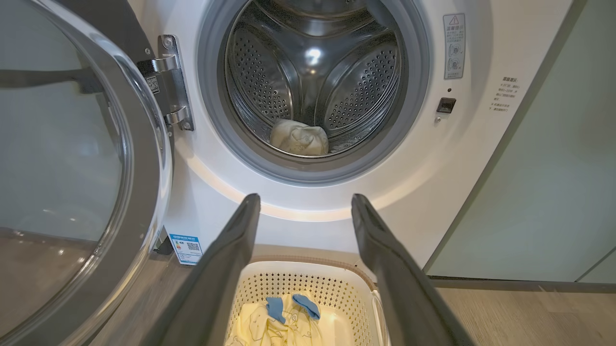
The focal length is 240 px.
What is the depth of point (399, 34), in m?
0.293
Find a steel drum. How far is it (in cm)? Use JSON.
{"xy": [313, 71], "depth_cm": 66.6}
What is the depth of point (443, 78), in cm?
31.2
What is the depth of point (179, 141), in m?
0.392
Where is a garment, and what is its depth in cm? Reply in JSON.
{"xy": [298, 138], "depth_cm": 55.3}
